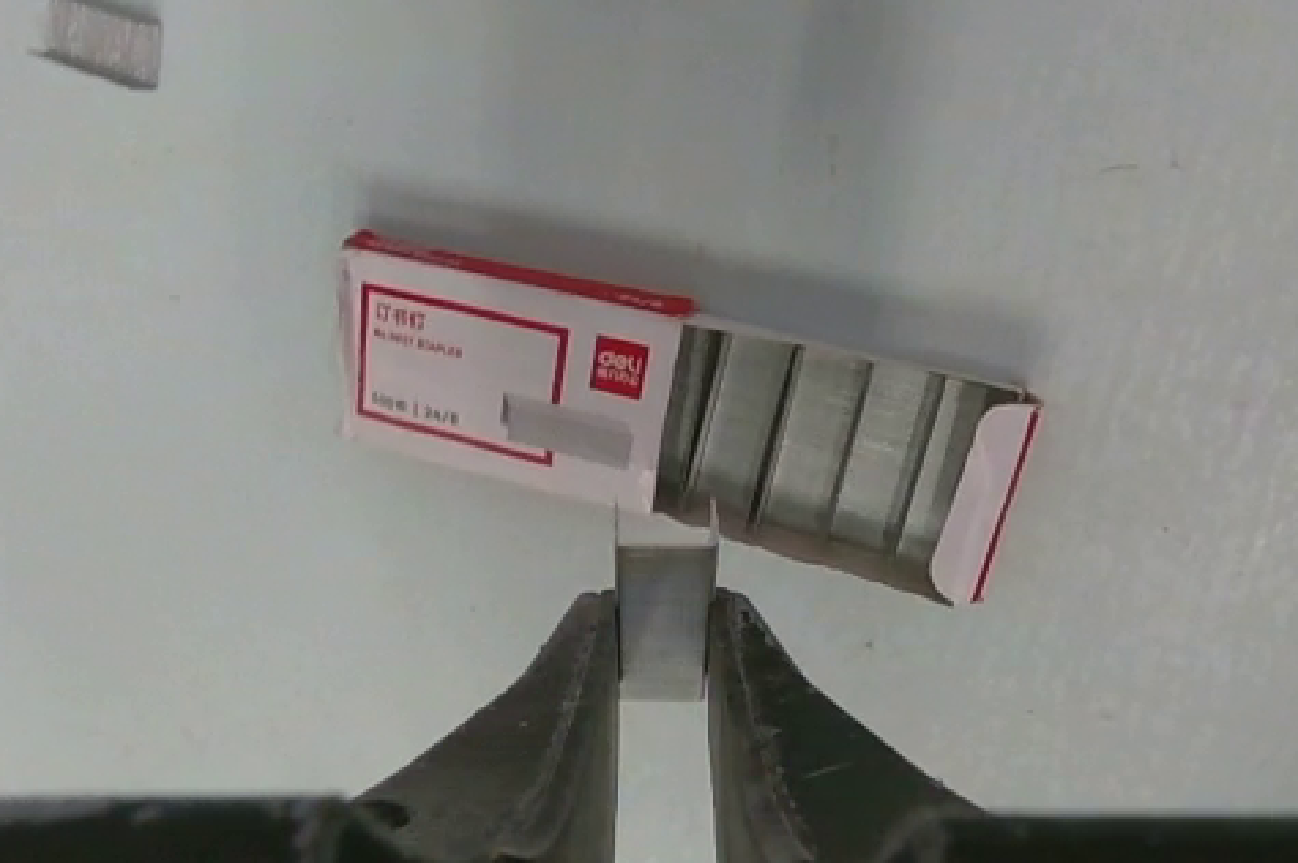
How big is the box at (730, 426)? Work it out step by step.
Real size ≈ 12.9 cm
Endpoints: (342, 321), (1009, 502)
Size in the image = √((1009 − 342)² + (502 − 321)²) = 691 px
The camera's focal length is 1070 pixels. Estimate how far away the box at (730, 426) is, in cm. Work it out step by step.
Depth = focal length × real size / size in the image = 1070 × 12.9 / 691 = 20.0 cm
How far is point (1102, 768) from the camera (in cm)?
20.1
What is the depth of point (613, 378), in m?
0.192
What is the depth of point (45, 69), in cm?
22.2
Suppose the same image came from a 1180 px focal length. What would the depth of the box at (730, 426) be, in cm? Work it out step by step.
Depth = focal length × real size / size in the image = 1180 × 12.9 / 691 = 22.0 cm
